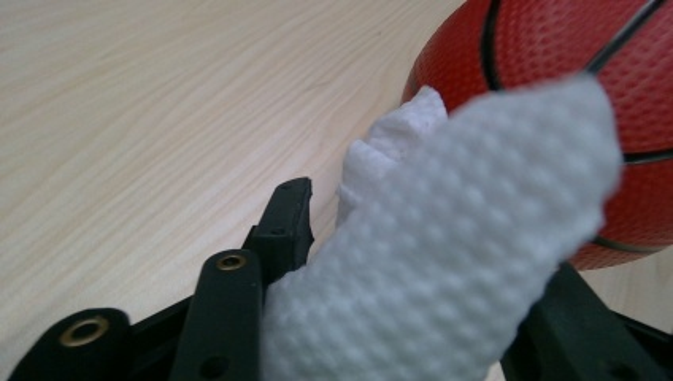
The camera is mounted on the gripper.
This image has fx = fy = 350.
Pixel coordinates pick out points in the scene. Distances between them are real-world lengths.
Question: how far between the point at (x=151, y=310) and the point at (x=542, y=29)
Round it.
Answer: ~19 cm.

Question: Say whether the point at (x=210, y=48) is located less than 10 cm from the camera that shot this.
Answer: Nope.

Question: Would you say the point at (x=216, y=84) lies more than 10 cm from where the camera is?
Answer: Yep.

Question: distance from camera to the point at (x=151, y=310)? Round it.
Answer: ~15 cm.

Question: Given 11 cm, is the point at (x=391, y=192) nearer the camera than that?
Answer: Yep.

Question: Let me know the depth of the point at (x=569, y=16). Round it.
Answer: ~11 cm.

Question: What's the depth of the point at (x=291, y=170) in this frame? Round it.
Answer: ~20 cm.

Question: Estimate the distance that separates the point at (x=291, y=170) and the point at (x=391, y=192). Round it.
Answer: ~14 cm.

